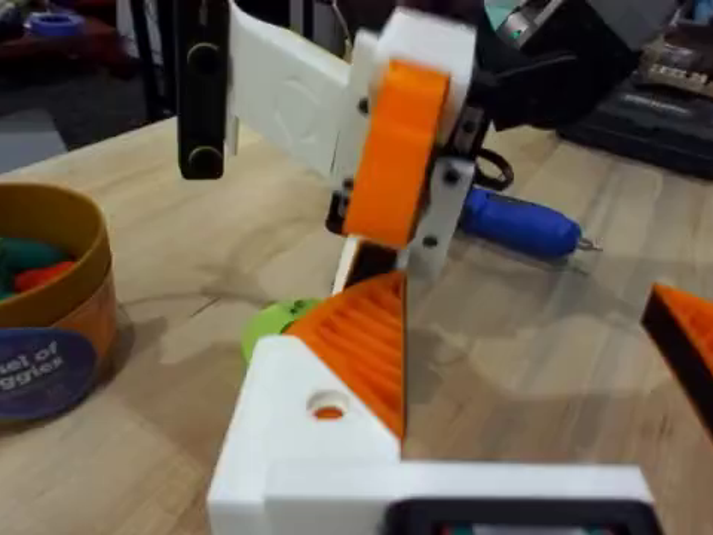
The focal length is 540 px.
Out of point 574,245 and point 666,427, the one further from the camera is point 574,245.
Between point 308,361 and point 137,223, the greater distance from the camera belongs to point 137,223.
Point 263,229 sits 528 mm from the camera.
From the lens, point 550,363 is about 398 mm away.
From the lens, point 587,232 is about 562 mm away.
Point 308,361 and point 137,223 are 447 mm apart.
